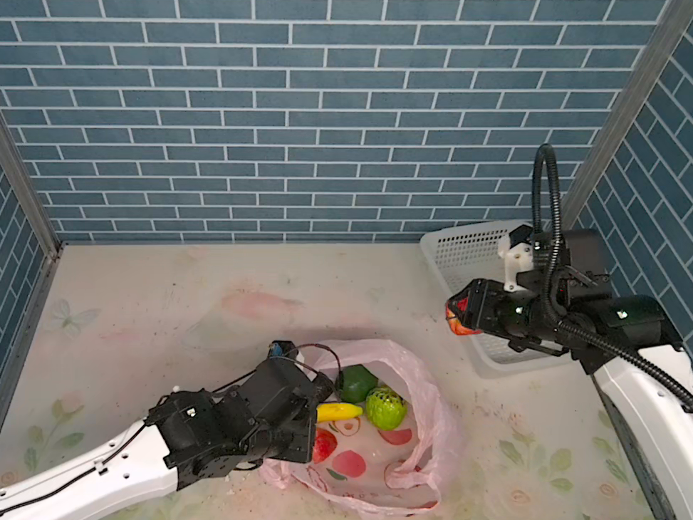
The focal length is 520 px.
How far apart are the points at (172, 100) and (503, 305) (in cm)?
70.5
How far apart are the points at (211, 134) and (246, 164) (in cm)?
9.8
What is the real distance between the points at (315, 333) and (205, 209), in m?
0.387
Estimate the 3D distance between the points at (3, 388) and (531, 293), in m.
0.976
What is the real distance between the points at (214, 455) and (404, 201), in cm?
85.8
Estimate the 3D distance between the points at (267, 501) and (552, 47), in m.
0.925
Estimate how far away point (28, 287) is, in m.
1.188
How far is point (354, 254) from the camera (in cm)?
123.5
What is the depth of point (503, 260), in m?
0.694
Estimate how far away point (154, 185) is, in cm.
114.6
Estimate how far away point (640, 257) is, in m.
0.979
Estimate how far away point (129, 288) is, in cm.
116.1
